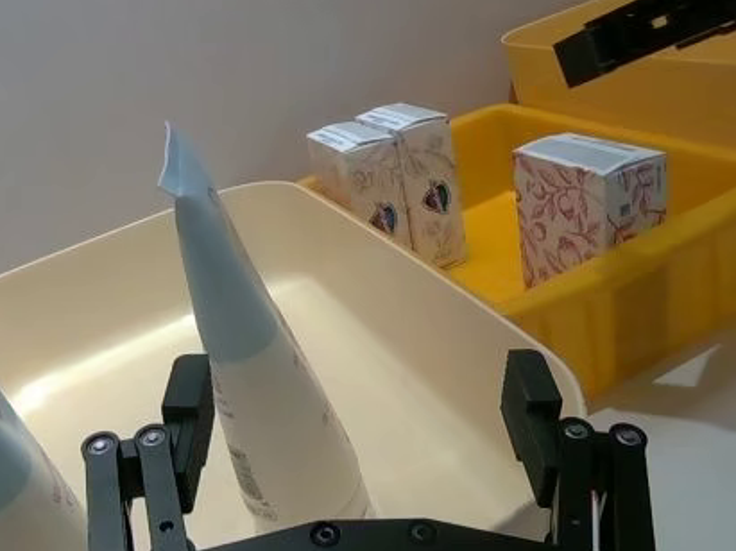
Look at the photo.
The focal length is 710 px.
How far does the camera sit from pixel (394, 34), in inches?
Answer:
About 19.4 inches.
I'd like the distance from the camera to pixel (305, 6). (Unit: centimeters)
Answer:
Close to 46.0 centimeters.
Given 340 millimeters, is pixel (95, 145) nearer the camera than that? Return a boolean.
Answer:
False
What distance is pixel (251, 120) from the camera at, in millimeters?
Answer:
472 millimeters or so.
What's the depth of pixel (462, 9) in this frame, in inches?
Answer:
That's 20.1 inches.
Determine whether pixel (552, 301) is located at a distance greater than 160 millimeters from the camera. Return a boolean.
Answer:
True
